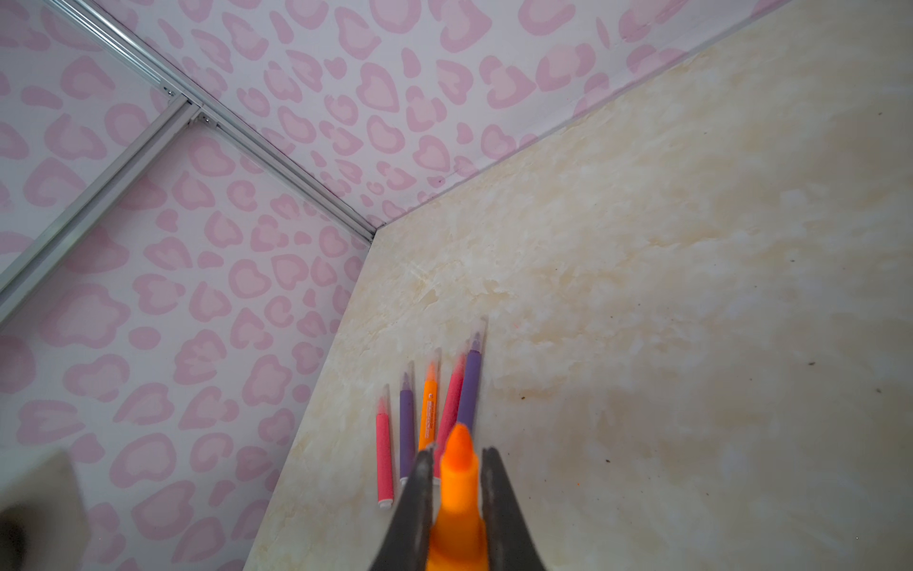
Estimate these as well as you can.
**Question:** For avoiding the bare orange pen located at [429, 395], which lateral direction is correct for the gripper?
**Answer:** right

**Question:** With fingertips that can travel 20 in in a straight line, would the gripper fail to reach the purple pen located at [477, 339]? (yes/no)
**Answer:** no

**Question:** would the gripper's fingertips end up beyond the bare orange pen located at [429, 395] after going 4.2 in forward? (yes/no)
**Answer:** no

